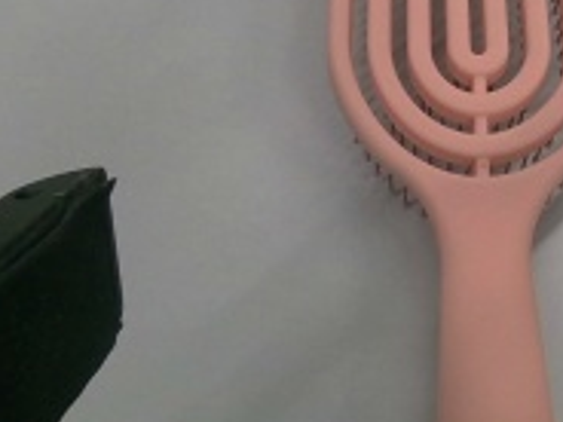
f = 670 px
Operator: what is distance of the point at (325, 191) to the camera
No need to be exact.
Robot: 0.18 m
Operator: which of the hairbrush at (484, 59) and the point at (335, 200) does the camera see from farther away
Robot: the point at (335, 200)
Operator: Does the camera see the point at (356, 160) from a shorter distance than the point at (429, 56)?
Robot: no
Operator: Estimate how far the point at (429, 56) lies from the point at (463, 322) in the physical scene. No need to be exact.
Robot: 0.06 m
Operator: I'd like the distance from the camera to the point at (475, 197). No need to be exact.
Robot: 0.15 m
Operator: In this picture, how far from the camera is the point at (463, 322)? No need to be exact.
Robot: 0.14 m
